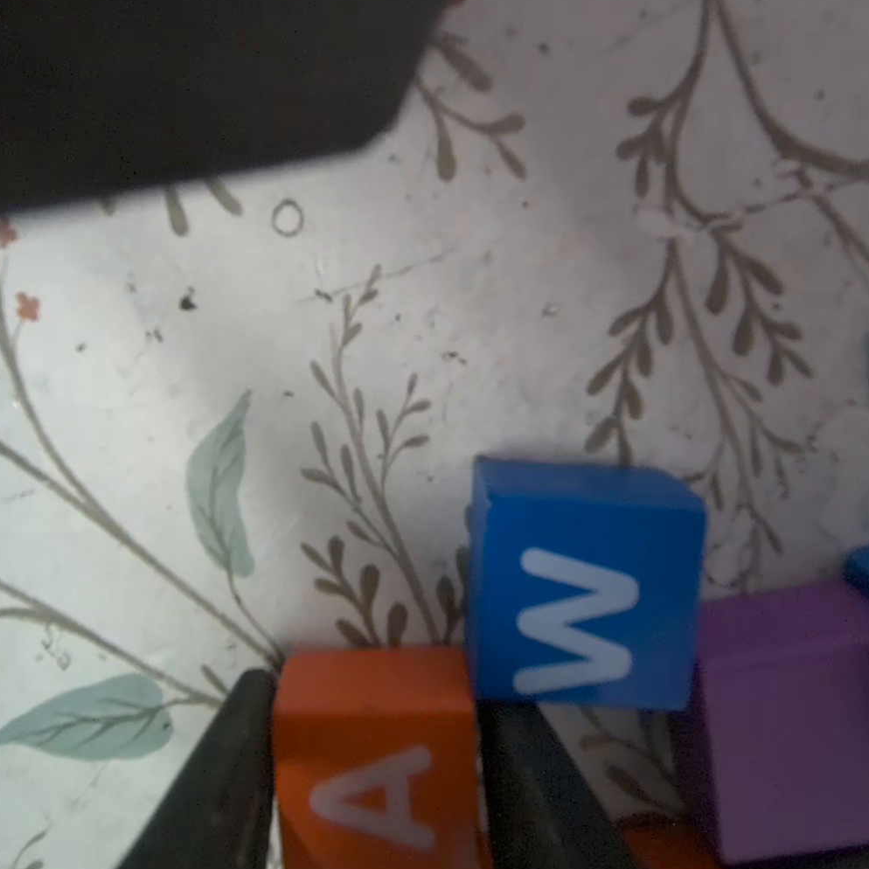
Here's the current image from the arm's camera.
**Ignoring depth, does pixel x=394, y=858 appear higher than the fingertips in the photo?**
No.

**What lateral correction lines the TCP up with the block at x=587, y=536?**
0.028 m to the right, more or less.

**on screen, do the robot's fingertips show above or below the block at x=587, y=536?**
The robot's fingertips appear below the block at x=587, y=536 in the picture.

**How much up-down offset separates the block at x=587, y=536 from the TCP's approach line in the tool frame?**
Around 0.034 m up, I think.

